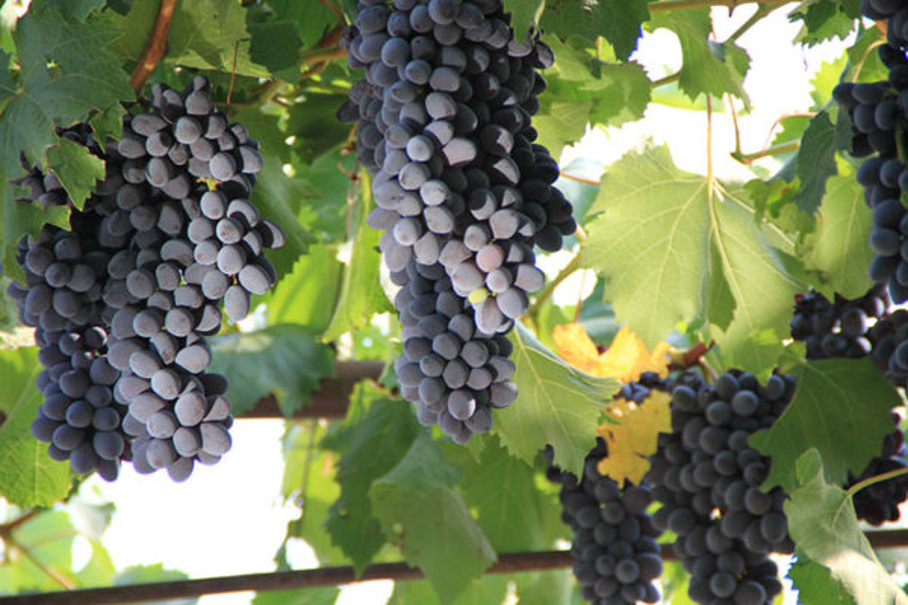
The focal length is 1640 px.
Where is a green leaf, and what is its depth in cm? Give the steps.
Position in the image: (690, 259)
Opposite edges: (601, 186), (787, 333)
Apparent span = sqrt((787 - 601)**2 + (333 - 186)**2) = 237 px
Actual span ~ 18.3 cm
Distance = focal length * actual span / apparent span = 1640 * 18.3 / 237 = 126.6 cm
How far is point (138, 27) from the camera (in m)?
1.033
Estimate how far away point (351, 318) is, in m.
1.316
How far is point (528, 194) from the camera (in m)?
0.968
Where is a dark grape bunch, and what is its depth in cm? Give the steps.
Position in the image: (146, 289)
Opposite edges: (106, 477), (197, 77)
Apparent span = sqrt((197 - 106)**2 + (477 - 77)**2) = 410 px
Actual span ~ 24.7 cm
Distance = focal length * actual span / apparent span = 1640 * 24.7 / 410 = 98.8 cm
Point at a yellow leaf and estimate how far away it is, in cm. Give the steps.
Position in the image: (615, 357)
Opposite edges: (553, 339), (668, 365)
Apparent span = sqrt((668 - 553)**2 + (365 - 339)**2) = 118 px
Actual span ~ 10.0 cm
Distance = focal length * actual span / apparent span = 1640 * 10.0 / 118 = 139.0 cm
